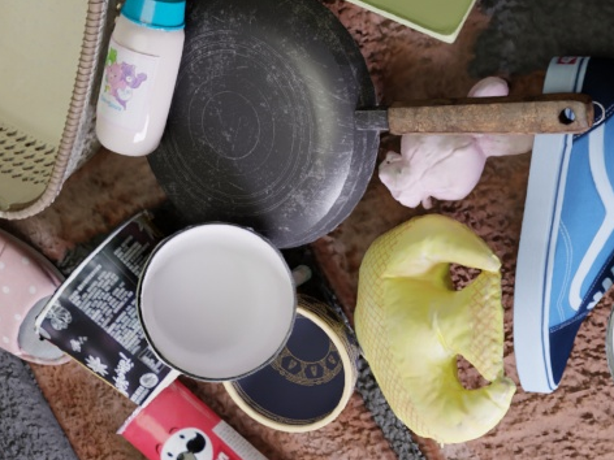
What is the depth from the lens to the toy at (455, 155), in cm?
83.6
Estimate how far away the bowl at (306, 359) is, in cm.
95.0
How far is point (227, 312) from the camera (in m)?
0.839
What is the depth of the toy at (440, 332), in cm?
87.6
